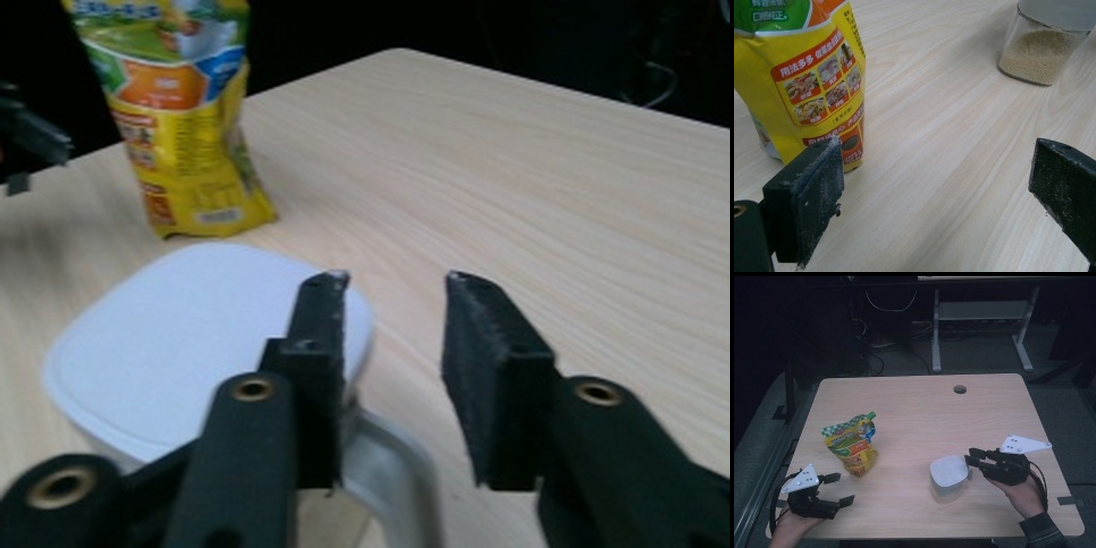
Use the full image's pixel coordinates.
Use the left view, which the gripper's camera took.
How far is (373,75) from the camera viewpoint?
2.022ft

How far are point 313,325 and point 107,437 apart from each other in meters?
0.068

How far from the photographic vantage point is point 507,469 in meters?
0.076

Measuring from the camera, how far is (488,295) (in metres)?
0.090

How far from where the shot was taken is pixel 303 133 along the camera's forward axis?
50.7 centimetres

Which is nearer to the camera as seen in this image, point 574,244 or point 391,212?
point 574,244

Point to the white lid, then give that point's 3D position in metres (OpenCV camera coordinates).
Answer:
(195, 332), at (-0.049, 0.017, 0.140)

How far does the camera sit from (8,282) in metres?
0.359

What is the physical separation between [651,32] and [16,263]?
1760 mm

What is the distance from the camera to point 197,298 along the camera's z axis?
0.151m

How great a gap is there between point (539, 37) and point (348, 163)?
1253mm

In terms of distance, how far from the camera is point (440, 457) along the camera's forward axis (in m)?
0.226

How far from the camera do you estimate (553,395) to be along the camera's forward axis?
7.1cm

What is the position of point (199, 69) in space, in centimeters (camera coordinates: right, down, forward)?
(-10.5, -12.9, 30.8)

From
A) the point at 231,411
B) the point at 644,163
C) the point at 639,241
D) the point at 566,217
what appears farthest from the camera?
the point at 644,163

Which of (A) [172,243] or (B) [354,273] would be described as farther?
(A) [172,243]

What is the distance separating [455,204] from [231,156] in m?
0.170

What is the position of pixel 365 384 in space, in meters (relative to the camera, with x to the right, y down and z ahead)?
(0.000, 0.058, 0.260)
